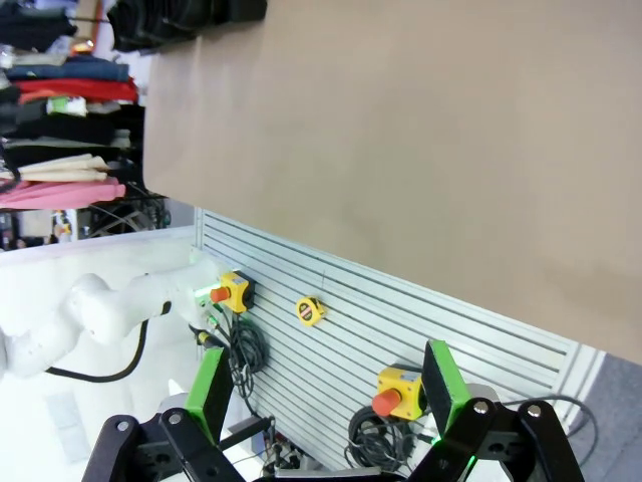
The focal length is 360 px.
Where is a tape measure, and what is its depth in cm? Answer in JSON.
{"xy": [311, 311], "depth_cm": 74.5}
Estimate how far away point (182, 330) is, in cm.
205.3
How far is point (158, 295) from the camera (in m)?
0.856
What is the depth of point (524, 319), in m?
0.353
